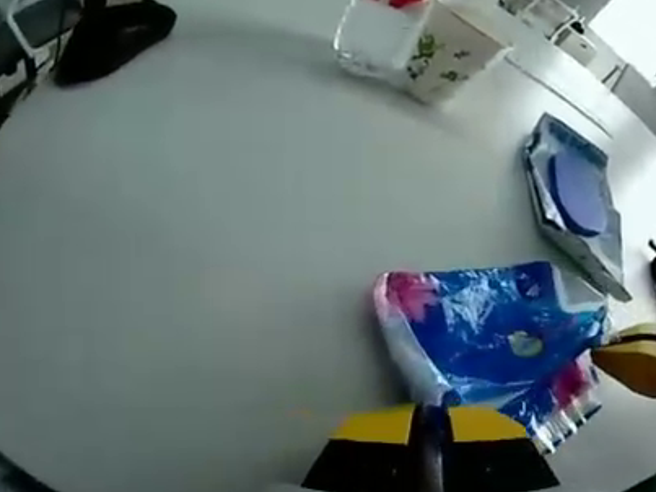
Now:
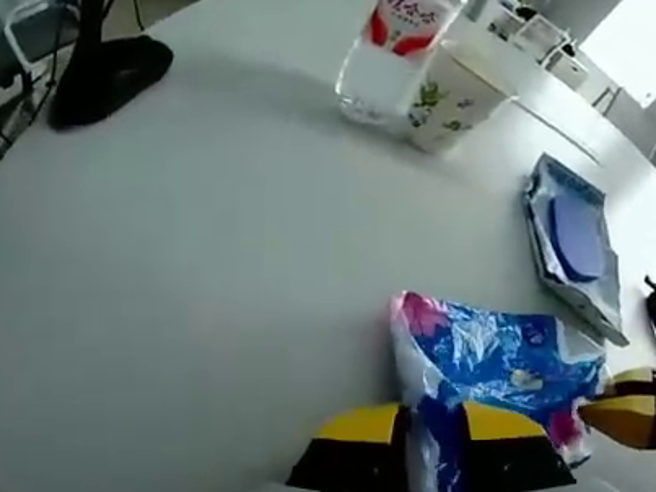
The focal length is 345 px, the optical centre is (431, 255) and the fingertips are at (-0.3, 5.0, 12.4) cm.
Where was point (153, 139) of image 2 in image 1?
[156, 89]
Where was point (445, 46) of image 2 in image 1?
[442, 1]
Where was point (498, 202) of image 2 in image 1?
[498, 157]
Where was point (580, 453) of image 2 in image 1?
[590, 404]
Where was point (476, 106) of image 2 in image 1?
[472, 57]
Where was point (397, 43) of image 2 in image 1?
out of view
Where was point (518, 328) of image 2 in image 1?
[513, 282]
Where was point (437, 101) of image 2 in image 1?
[433, 52]
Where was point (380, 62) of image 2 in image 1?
[376, 16]
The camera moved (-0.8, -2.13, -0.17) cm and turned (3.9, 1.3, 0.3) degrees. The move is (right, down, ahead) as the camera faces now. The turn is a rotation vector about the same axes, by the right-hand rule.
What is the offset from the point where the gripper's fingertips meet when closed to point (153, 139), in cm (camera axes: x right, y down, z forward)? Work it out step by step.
In image 1: (156, 89)
Lens distortion: too large to triangulate
Estimated depth ≈ 14.1 cm
Right of the camera ≈ -16.0 cm
Down from the camera ≈ -6.6 cm
Offset = (right, down, depth) − fingertips = (-16.0, -6.6, 14.1) − (-0.3, 5.0, 12.4) = (-15.7, -11.6, 1.7) cm
Would closing now pinch that exact spot? no
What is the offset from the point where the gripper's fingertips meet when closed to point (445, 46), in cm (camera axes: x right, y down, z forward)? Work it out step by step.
In image 1: (442, 1)
Lens distortion: noticeable, but triangulation still works here
With the camera's turn undone = (442, 1) rotated by (-3.9, -1.3, -0.3) degrees = (433, 36)
Disparity in x = 433 − 445 = -12 px
Pixels from centre = 433 − 431 = 2 px
Depth = (focal length × move right − pixels from centre × move ahead) / disparity = (345 × (-0.8) − 2 × (-0.17)) / (-12) = (-276 − (-0.34)) / (-12) = -275.66 / (-12) = 23.0 cm
Right of the camera ≈ 1.0 cm
Down from the camera ≈ -16.0 cm
Offset = (right, down, depth) − fingertips = (1.0, -16.0, 23.0) − (-0.3, 5.0, 12.4) = (1.3, -21.0, 10.6) cm
Would closing now pinch that exact spot? no
